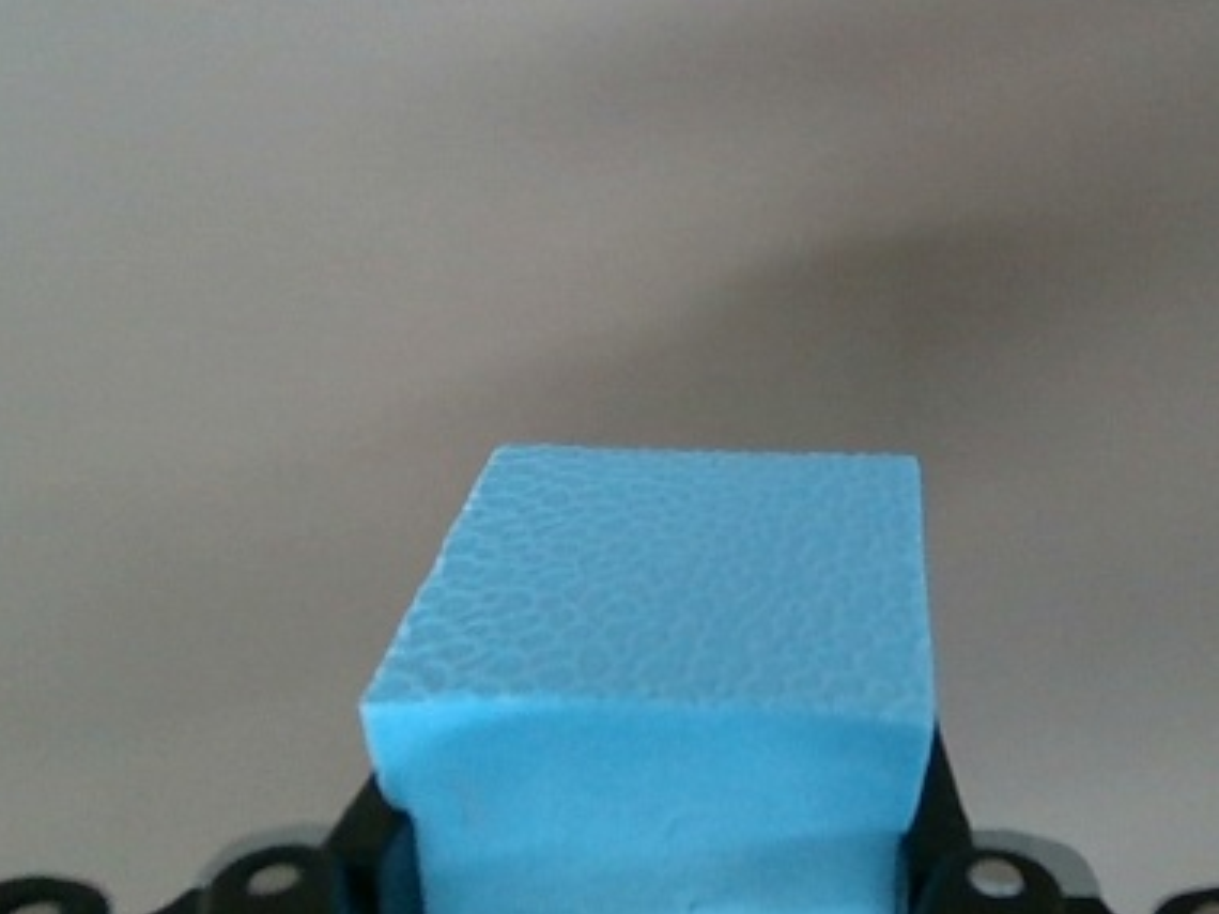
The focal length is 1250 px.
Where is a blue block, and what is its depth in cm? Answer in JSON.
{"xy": [652, 694], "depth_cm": 12.7}
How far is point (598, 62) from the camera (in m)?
0.309
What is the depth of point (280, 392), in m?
0.343
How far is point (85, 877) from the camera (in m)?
0.410
